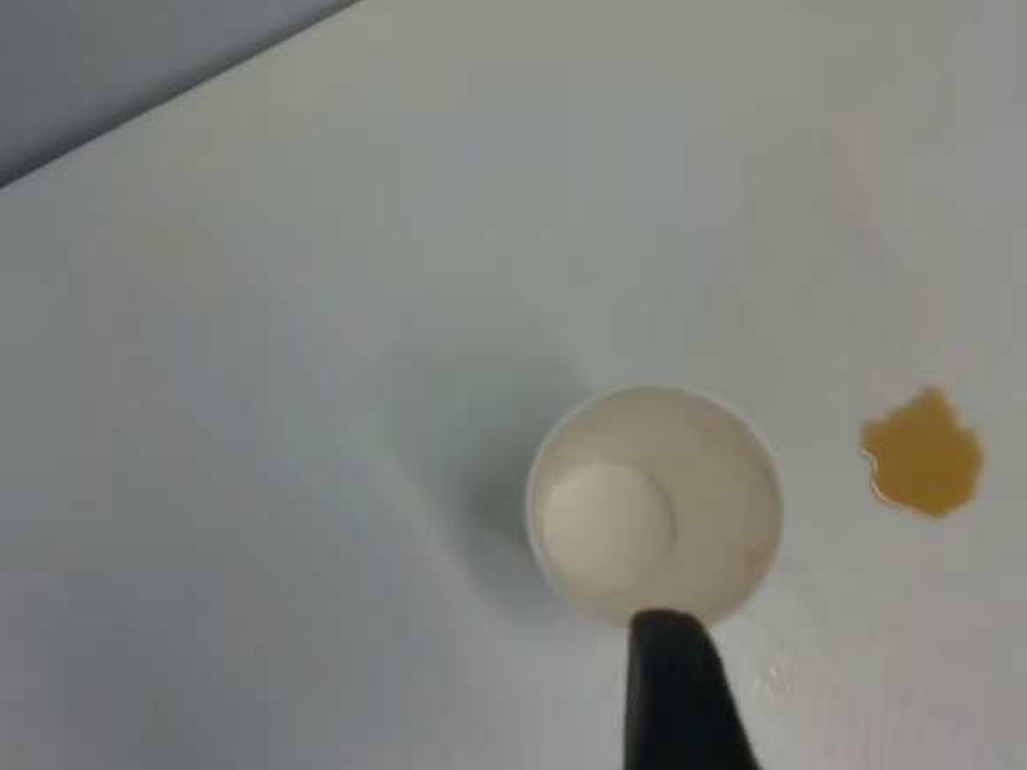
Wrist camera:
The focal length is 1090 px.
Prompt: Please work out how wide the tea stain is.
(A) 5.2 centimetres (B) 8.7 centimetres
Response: A

